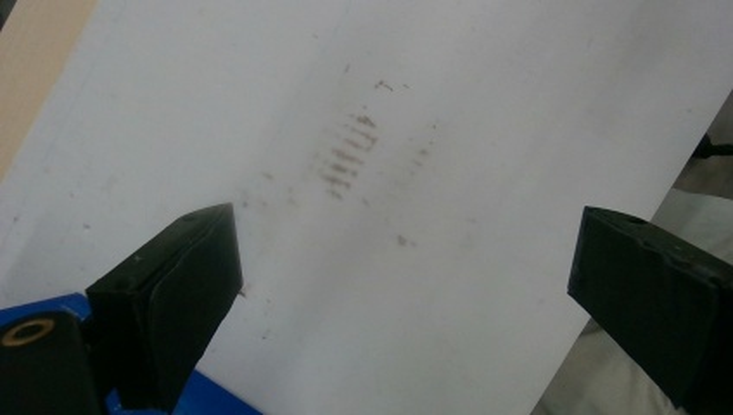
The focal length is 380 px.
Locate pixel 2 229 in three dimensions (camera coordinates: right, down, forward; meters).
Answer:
(-0.334, 0.019, 0.342)

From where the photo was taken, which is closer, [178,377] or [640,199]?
[178,377]

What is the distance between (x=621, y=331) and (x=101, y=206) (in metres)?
0.389

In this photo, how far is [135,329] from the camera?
0.060 meters

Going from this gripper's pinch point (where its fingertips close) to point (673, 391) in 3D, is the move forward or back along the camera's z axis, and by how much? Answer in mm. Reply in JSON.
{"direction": "back", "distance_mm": 47}

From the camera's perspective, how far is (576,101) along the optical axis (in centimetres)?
30.1

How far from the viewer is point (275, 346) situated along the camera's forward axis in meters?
0.321

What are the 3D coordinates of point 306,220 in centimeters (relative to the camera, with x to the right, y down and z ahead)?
(-5.1, 1.0, 31.8)

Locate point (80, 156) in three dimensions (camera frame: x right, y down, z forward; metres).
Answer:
(-0.258, -0.046, 0.335)

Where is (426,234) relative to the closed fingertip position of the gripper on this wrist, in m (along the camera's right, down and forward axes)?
(0.039, 0.014, 0.197)

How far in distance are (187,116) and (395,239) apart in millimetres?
210

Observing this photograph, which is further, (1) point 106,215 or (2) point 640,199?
(1) point 106,215

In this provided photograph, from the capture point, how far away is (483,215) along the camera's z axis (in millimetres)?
307

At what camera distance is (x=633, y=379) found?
16.05 inches

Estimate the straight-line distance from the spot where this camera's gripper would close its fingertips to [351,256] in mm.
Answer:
206

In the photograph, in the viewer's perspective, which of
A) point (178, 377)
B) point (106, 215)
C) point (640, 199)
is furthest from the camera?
point (106, 215)

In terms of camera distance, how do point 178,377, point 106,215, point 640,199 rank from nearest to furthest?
point 178,377
point 640,199
point 106,215

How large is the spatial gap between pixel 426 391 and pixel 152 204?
0.936 ft

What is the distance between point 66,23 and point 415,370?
454 millimetres

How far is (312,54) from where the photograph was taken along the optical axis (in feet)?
1.043

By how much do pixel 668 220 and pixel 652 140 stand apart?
0.426 feet

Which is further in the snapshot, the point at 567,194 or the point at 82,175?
the point at 82,175

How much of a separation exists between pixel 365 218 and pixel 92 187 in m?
0.248

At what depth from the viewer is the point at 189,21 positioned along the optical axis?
0.327m

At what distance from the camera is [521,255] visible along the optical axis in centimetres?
30.5

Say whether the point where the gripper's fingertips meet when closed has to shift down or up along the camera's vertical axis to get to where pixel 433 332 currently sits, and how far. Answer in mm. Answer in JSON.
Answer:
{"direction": "down", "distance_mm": 96}

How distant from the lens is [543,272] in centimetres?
30.4
